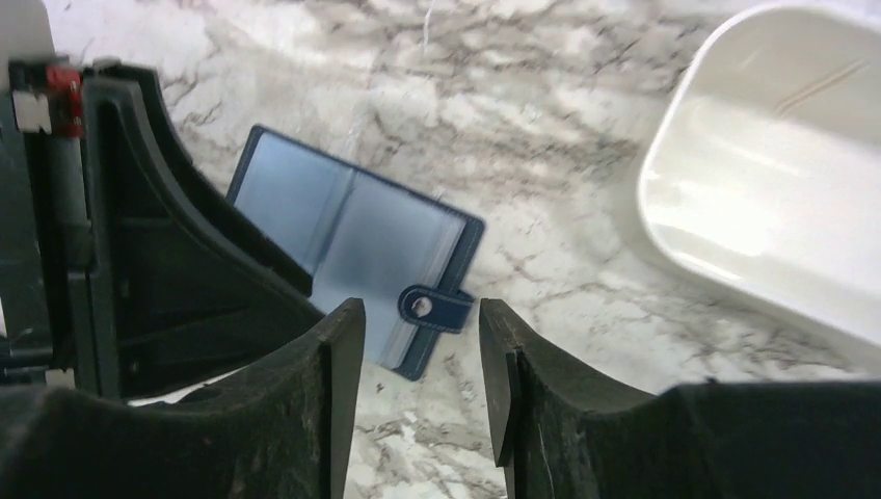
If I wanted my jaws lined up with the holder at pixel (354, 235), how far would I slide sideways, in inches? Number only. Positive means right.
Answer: -1.7
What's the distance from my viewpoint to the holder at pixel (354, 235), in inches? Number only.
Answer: 10.4
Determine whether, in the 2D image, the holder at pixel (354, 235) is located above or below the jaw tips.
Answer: above
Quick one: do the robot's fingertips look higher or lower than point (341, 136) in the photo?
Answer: lower
